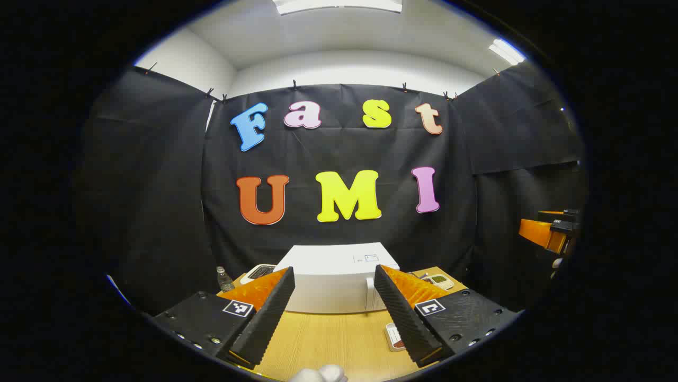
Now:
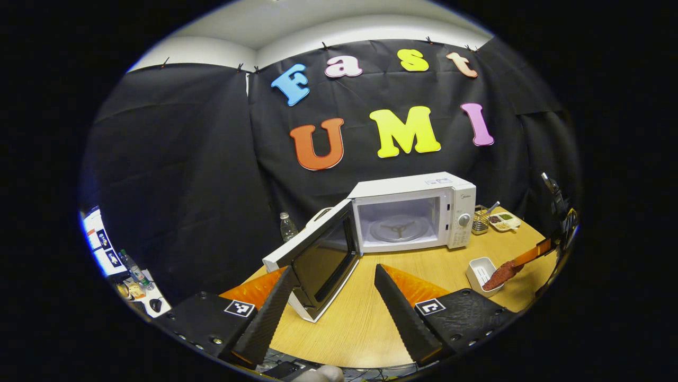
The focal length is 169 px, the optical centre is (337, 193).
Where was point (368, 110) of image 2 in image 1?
[315, 170]
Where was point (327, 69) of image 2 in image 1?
[287, 115]
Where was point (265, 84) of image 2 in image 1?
[226, 119]
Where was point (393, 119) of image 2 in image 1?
[338, 182]
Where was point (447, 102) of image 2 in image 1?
[399, 165]
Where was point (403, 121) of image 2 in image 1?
[348, 185]
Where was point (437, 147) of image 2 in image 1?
[378, 215]
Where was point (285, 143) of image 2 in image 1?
[231, 191]
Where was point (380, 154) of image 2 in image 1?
[319, 218]
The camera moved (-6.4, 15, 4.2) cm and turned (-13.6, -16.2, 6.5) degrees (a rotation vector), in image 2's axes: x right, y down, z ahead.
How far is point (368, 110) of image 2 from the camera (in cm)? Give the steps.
In image 1: (315, 170)
Lens distortion: too large to triangulate
Depth ≈ 79.1 cm
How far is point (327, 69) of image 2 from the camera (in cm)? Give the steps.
In image 1: (287, 115)
Lens distortion: too large to triangulate
Depth ≈ 76.5 cm
